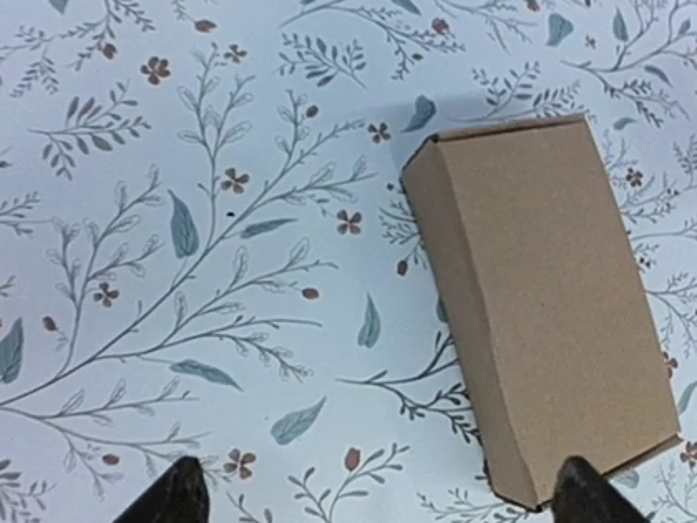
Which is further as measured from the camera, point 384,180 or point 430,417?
point 384,180

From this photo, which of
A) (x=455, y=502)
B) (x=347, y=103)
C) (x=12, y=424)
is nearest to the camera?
(x=12, y=424)

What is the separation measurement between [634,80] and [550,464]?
27.4cm

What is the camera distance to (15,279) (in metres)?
0.252

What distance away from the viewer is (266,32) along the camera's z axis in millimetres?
304

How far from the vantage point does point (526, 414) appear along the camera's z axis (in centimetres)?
23.5

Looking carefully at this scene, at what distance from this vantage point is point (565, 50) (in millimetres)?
343

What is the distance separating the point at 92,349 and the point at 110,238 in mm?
56

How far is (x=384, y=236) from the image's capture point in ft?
0.962

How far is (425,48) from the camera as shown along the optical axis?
1.055ft

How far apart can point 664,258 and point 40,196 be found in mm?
369

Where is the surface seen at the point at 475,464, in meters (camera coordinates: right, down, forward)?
(0.065, 0.107, 0.278)

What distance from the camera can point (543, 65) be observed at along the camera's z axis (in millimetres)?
337

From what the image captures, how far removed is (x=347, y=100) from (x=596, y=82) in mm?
176

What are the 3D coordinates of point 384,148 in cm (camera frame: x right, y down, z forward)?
(1.9, -6.1, 30.3)

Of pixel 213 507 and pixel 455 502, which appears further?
pixel 455 502

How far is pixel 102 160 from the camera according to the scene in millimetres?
273

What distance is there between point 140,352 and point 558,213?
211 millimetres

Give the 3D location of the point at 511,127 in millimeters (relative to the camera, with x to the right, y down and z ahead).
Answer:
(79, -64, 258)

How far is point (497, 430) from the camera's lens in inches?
9.86

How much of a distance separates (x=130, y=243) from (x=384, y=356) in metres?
0.138

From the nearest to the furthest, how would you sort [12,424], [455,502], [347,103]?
[12,424], [455,502], [347,103]

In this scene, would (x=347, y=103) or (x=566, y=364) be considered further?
(x=347, y=103)
